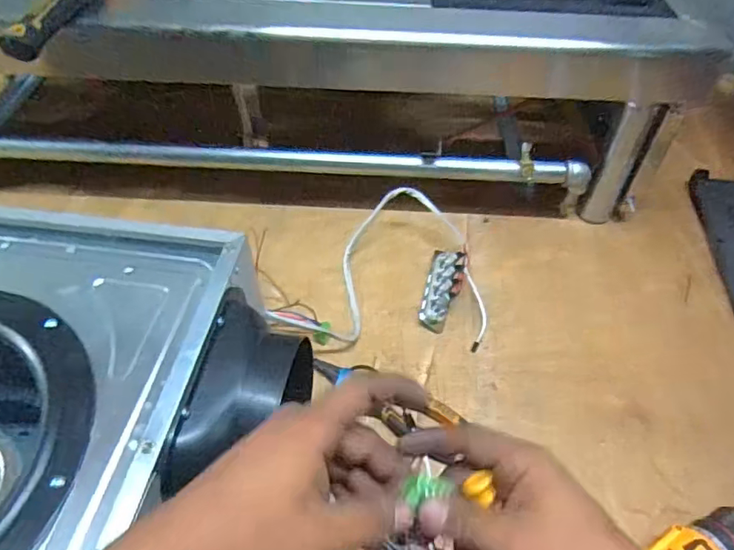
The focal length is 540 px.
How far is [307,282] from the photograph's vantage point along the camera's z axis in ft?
2.464

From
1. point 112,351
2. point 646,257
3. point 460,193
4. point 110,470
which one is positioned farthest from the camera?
point 460,193

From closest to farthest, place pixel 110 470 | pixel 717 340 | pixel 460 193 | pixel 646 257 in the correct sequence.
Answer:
pixel 110 470 → pixel 717 340 → pixel 646 257 → pixel 460 193

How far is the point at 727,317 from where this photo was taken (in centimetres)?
71.2

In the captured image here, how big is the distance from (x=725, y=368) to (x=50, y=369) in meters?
0.722

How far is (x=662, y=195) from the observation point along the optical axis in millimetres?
927

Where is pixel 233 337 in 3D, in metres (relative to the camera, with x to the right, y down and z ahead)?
(-0.112, 0.052, 0.459)

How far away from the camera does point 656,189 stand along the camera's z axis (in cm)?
92.7

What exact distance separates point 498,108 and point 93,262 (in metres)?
0.698

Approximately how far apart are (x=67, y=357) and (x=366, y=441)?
0.270 meters

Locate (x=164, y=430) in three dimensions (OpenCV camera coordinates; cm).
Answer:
(-13.9, 10.7, 37.9)

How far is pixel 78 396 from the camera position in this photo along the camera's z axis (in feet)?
1.363

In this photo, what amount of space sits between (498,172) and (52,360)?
577 mm

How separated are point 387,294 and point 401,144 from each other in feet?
1.200

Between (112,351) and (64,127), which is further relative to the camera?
(64,127)

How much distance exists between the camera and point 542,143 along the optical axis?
0.927 meters

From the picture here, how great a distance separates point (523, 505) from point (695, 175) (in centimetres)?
81.5

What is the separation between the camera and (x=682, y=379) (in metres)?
0.628

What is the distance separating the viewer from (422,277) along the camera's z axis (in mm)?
746

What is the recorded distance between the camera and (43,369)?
42.6 centimetres

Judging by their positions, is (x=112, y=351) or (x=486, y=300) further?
(x=486, y=300)

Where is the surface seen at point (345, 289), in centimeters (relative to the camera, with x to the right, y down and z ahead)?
(-2.9, 1.9, 74.6)
